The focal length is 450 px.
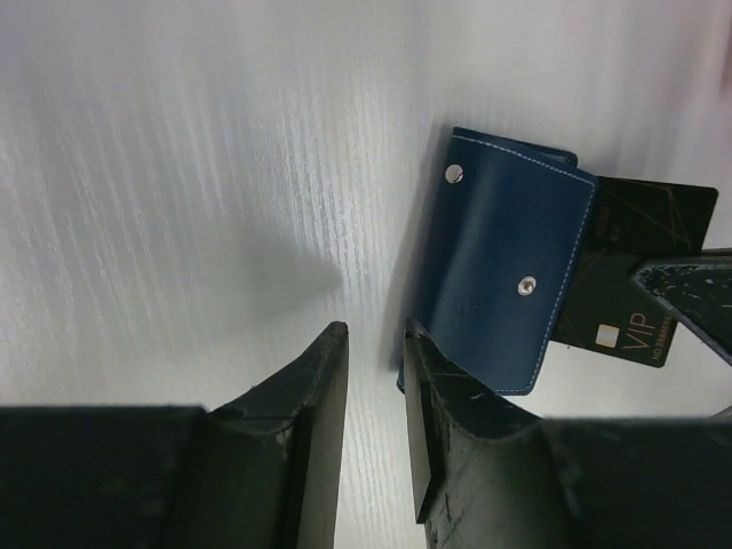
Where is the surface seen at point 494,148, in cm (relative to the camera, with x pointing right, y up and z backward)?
(4.3, 4.5, -15.6)

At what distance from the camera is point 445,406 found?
78 millimetres

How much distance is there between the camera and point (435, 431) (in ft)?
0.249

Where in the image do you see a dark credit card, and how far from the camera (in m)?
[606,275], 0.199 m

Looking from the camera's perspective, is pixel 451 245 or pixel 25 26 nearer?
pixel 25 26

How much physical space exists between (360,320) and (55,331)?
0.098 metres

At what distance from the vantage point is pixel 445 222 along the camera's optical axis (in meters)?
0.167

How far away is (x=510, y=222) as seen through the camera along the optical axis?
0.168m

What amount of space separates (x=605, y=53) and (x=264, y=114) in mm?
148

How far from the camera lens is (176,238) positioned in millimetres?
133

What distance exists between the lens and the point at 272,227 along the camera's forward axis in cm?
14.5

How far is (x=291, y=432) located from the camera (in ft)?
0.202

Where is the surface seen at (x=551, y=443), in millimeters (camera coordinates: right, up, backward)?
(14, -13, -34)

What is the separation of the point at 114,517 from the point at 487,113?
171 mm

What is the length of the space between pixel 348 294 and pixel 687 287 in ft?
0.465

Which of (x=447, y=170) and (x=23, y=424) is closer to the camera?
(x=23, y=424)

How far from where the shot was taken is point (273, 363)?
16.2cm

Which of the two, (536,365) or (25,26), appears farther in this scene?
(536,365)
